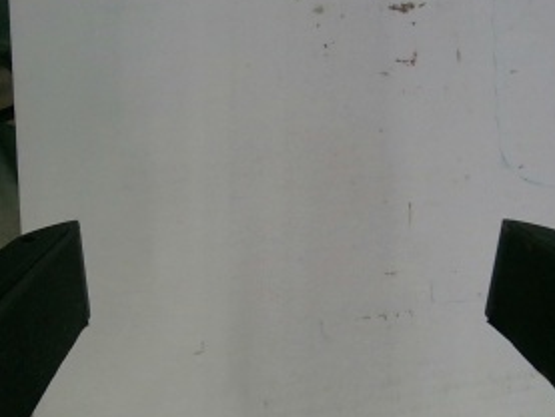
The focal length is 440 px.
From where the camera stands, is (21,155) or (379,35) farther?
(379,35)

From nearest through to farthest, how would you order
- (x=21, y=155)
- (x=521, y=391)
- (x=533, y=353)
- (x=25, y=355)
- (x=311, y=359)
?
(x=25, y=355) < (x=533, y=353) < (x=21, y=155) < (x=311, y=359) < (x=521, y=391)

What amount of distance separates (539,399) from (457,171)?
0.16m

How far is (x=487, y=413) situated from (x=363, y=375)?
3.54 inches

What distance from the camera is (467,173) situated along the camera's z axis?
0.29 metres

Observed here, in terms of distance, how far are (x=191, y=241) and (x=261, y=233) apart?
43mm

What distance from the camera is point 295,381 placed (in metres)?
0.27

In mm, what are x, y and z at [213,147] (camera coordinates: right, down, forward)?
(-39, -37, 263)

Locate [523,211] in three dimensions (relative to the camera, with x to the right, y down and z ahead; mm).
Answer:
(162, 2, 299)

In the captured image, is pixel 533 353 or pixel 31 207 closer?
pixel 533 353

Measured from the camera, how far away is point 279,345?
0.27 m

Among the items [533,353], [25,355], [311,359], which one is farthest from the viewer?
[311,359]

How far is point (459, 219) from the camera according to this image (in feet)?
0.95

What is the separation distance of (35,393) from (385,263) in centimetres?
23.8

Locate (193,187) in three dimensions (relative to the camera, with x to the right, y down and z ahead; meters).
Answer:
(-0.051, -0.013, 0.262)

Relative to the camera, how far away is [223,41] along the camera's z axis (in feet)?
0.86

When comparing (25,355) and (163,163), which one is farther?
(163,163)

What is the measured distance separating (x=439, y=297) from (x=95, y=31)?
271 mm

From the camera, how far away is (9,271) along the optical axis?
0.229 ft

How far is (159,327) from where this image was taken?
0.26 meters

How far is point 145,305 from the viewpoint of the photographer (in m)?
0.26

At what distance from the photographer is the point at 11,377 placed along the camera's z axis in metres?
0.06

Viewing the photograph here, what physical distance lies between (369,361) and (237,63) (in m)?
0.20
